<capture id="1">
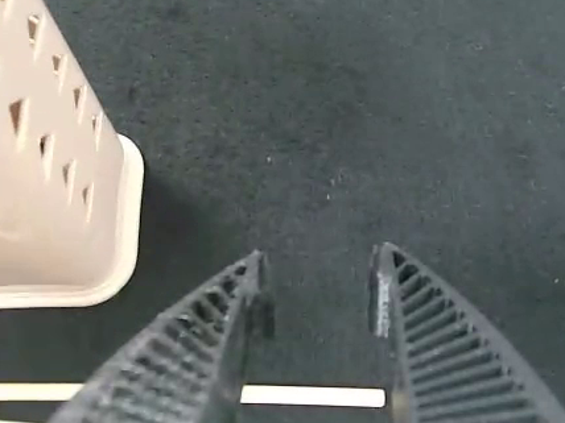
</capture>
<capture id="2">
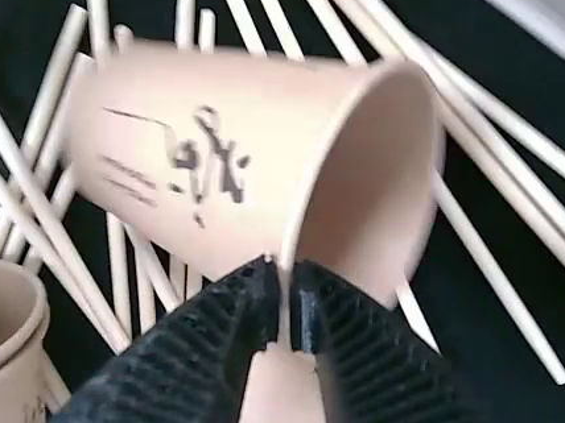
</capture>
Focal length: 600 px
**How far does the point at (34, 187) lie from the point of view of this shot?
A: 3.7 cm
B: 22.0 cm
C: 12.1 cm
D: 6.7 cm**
B: 22.0 cm

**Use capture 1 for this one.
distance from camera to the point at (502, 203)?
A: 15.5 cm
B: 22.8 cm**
B: 22.8 cm

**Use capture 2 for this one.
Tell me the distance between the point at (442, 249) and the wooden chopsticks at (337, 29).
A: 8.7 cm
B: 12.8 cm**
A: 8.7 cm

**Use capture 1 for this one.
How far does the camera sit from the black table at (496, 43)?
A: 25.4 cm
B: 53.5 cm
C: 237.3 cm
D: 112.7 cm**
A: 25.4 cm

